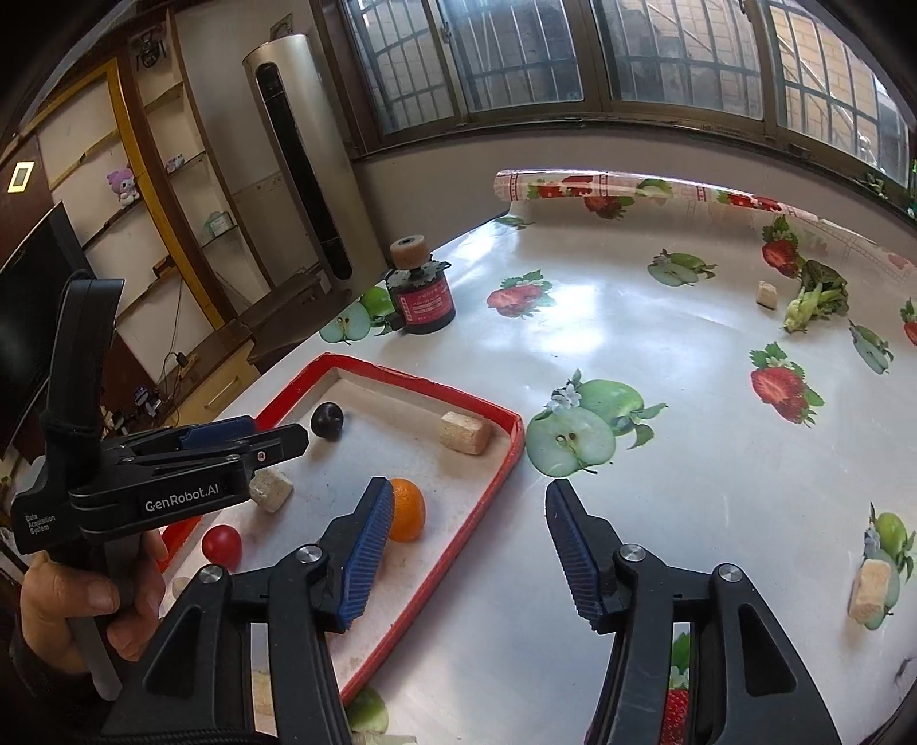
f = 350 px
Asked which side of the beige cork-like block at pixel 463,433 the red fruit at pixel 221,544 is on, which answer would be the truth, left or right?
Left
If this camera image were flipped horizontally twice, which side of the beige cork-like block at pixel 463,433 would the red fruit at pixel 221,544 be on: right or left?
Left
